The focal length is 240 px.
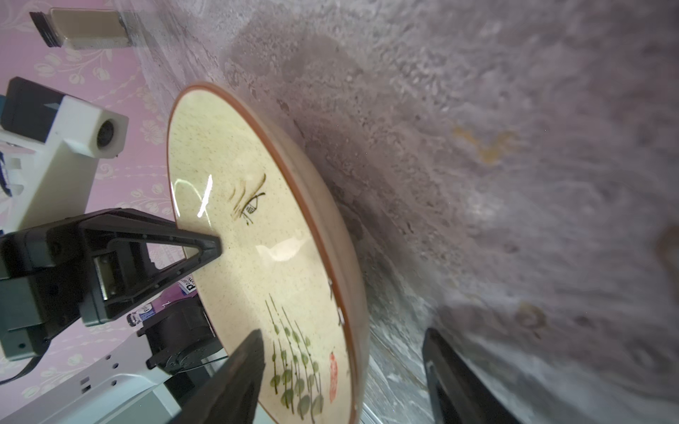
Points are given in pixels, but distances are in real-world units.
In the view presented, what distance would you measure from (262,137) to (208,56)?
148mm

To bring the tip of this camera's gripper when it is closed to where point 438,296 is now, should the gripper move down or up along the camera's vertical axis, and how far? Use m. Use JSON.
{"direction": "up", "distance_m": 0.019}

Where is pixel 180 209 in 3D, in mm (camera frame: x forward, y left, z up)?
(178, 121, -2)

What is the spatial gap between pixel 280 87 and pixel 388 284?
105 mm

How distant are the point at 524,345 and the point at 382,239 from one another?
55mm

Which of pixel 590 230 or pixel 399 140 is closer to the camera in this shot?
pixel 590 230

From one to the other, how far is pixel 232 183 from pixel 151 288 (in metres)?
0.102

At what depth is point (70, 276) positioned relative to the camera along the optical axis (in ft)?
0.490

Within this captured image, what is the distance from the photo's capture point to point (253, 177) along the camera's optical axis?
0.439ft

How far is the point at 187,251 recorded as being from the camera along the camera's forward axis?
0.186 meters

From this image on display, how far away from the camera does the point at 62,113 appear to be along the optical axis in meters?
0.145

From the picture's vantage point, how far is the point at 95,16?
0.384 m

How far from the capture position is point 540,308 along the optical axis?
64 millimetres

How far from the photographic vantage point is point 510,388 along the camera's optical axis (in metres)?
0.081

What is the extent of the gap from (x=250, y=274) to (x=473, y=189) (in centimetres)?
16.2

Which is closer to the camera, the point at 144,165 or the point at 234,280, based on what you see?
the point at 234,280

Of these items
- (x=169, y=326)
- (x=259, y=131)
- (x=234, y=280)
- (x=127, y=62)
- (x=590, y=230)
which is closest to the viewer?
(x=590, y=230)

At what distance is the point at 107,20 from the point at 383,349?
1.987ft

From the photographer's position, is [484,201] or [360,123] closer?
[484,201]

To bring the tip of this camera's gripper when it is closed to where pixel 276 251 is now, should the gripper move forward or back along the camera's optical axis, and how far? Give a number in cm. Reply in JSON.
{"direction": "forward", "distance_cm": 4.8}

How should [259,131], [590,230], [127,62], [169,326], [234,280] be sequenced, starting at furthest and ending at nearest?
1. [127,62]
2. [169,326]
3. [234,280]
4. [259,131]
5. [590,230]

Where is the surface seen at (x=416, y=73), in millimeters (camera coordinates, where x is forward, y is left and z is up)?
(65, -21, 34)

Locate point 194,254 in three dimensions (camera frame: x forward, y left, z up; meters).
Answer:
(0.187, 0.116, -0.035)

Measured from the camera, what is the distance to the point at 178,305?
358mm

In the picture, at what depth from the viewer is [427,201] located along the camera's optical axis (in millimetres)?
78

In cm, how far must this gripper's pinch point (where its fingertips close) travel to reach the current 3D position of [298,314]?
5.3

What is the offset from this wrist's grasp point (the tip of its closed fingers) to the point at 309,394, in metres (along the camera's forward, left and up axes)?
(0.029, 0.016, -0.041)
